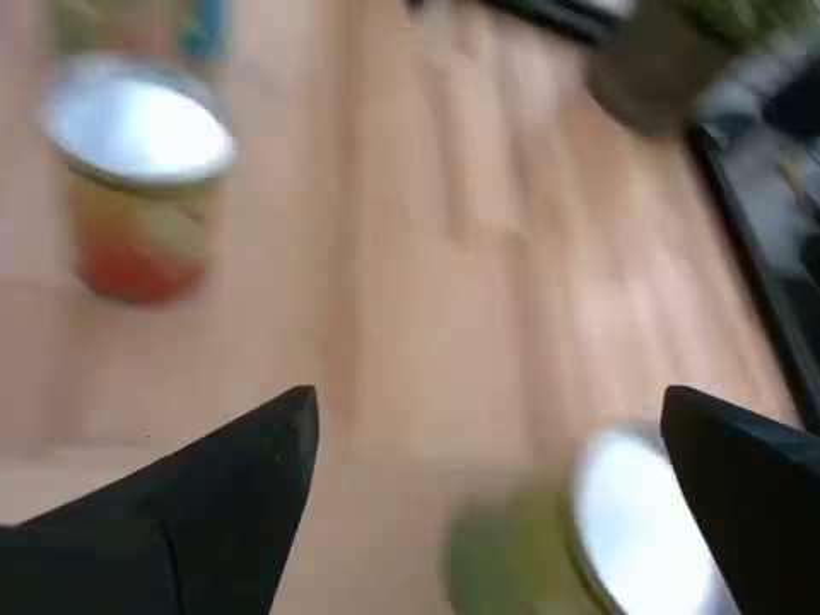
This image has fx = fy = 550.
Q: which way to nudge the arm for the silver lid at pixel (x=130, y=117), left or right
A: Left, no doubt.
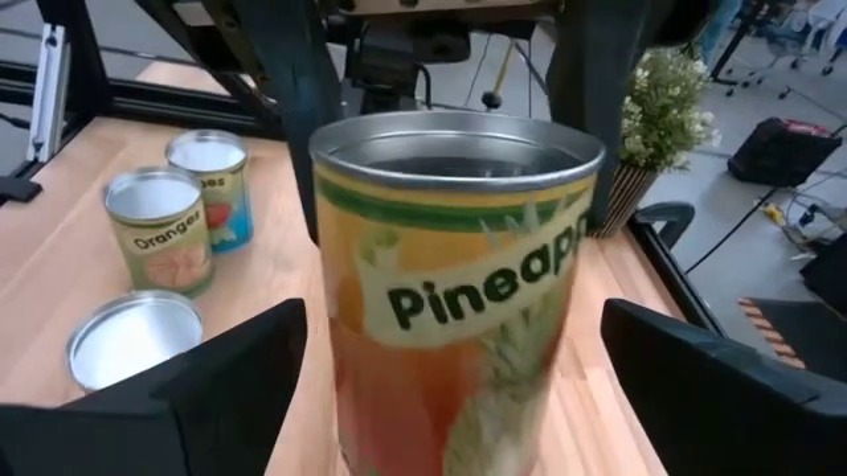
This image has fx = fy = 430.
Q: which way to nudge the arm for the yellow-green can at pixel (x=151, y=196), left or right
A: Left, no doubt.
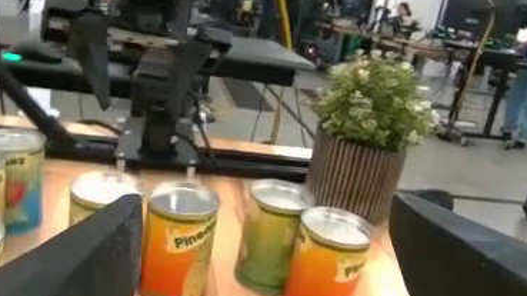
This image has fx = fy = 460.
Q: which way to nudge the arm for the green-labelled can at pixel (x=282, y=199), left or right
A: Right, no doubt.
